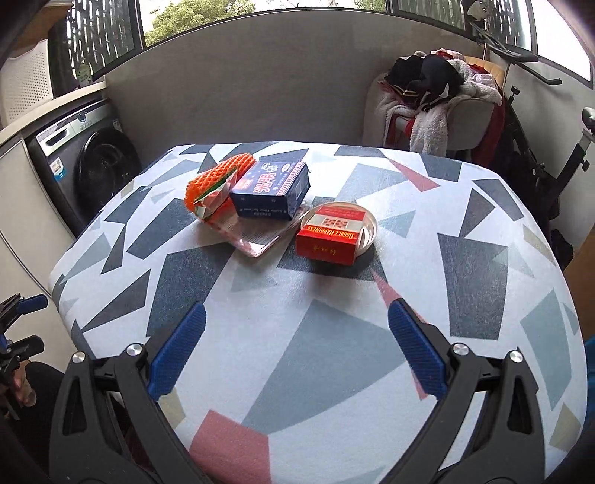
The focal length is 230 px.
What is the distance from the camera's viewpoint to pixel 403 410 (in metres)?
0.126

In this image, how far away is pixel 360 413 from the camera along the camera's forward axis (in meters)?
0.132

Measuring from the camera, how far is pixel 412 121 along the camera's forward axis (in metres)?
0.755

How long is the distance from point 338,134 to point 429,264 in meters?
1.135

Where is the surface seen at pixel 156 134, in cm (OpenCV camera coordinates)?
(-75.7, -55.5, 96.1)

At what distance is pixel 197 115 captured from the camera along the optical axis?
3.179ft

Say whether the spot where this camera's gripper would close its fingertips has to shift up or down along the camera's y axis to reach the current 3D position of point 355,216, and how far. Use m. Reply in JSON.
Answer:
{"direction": "up", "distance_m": 0.060}

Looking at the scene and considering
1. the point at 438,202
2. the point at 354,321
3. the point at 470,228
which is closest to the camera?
the point at 354,321

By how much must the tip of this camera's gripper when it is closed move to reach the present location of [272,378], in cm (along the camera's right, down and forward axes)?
(-2.2, 7.9, 3.4)

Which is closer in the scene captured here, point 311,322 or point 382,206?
point 311,322

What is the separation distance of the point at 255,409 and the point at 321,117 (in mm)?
1244

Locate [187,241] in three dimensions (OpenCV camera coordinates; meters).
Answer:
(-0.156, 0.004, 0.301)

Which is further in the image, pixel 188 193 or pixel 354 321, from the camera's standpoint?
pixel 188 193

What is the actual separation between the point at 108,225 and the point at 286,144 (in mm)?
459

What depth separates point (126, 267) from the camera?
27.7 centimetres

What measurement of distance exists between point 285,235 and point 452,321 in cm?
21.6

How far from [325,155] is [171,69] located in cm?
97.6

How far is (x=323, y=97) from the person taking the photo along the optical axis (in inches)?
40.10

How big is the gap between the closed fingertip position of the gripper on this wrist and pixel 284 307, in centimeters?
9.0

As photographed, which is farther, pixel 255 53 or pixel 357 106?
pixel 357 106

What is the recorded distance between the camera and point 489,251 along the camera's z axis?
0.719 feet

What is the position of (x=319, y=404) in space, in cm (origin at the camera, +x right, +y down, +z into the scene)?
(1.7, 12.8, 14.3)

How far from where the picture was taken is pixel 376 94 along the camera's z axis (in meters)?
0.917

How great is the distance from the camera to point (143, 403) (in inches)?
1.61

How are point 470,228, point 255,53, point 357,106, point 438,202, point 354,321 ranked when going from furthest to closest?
point 357,106 > point 255,53 > point 438,202 > point 470,228 > point 354,321

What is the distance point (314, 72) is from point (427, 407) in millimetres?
1241

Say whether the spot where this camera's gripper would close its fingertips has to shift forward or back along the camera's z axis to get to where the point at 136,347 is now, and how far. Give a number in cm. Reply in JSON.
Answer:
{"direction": "back", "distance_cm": 6.4}
